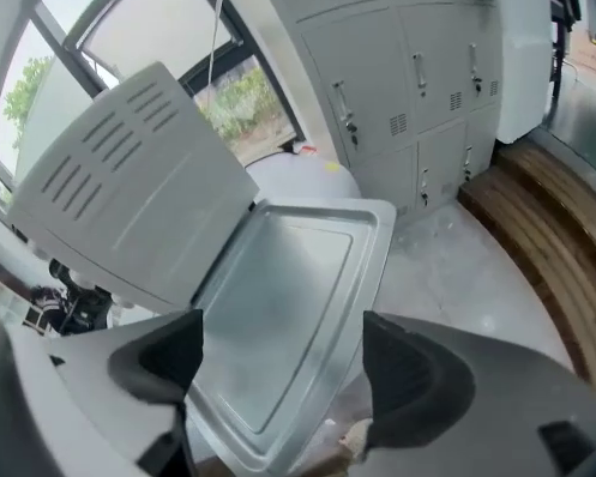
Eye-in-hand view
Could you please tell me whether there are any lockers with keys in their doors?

Yes, there are keys hanging from some of the locker doors.

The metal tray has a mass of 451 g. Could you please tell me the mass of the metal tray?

451 g

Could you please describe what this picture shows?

A tilted wide-angle view from behind a gripper shows a shiny metal tray beside a pale slotted panel, with grey lockers, windows and wooden steps in the background.

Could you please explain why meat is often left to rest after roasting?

Resting lets the juices settle, so less liquid runs out when the meat is cut.

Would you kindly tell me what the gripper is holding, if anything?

Nothing that can be seen.

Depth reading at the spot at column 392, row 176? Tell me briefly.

Approximately 25.5 inches.

